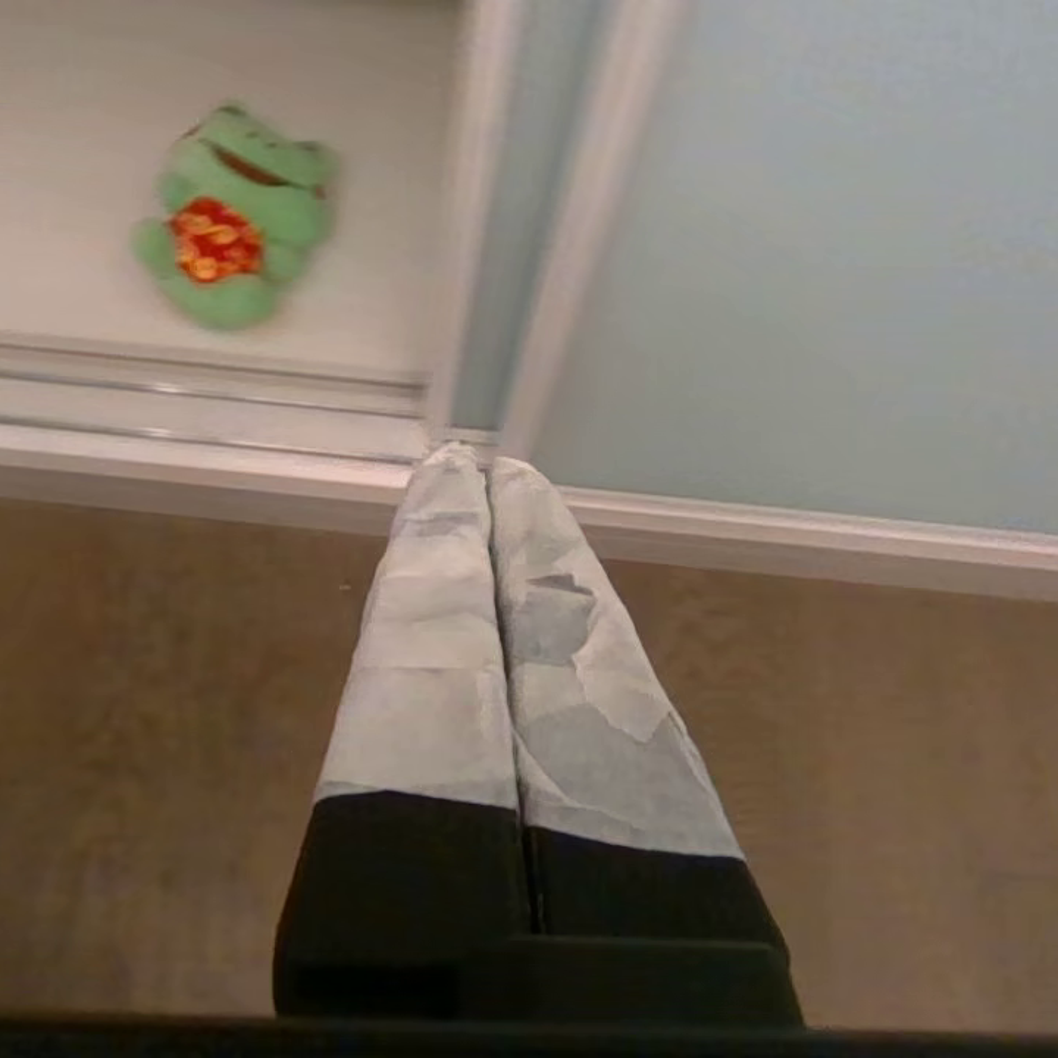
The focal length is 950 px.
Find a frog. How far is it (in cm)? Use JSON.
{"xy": [246, 222], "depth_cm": 71.0}
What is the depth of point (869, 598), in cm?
76.1
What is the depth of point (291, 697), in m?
0.705
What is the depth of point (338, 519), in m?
0.748
